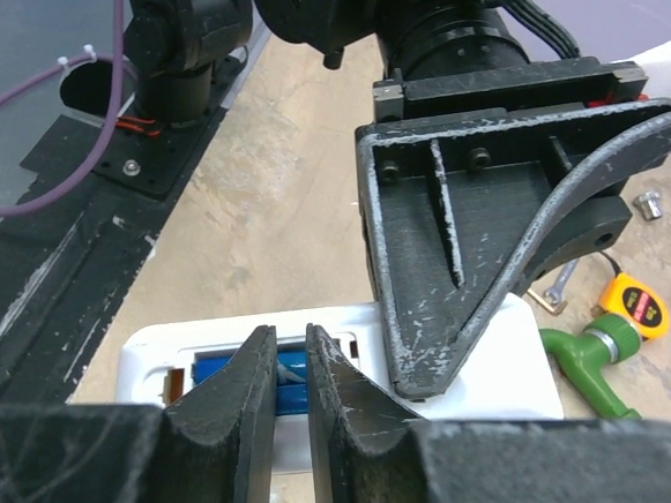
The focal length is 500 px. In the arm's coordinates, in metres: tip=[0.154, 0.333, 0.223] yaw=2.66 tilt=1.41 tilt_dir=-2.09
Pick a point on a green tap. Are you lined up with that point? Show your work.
Green tap: at (610, 340)
Where the gripper would land if lowered vertically: (219, 467)
Error right in the image ≈ 0.302 m
Error up in the image ≈ 0.102 m
Image right, in the arm's axes = (cos(yaw), sin(yaw)) = (cos(2.66), sin(2.66)) = (-0.886, 0.463)
Image up, in the arm's axes = (-sin(yaw), cos(yaw)) = (-0.463, -0.886)
Move = error right * image right + error up * image up = 0.302 * (-0.886, 0.463) + 0.102 * (-0.463, -0.886) = (-0.315, 0.049) m
Target = tip + move = (0.154, 0.333) + (-0.315, 0.049) = (-0.161, 0.382) m
Length of the move = sqrt((-0.315)^2 + 0.049^2) = 0.319 m
Lined up (within 0.02 m)? 0.319 >= 0.02, so no
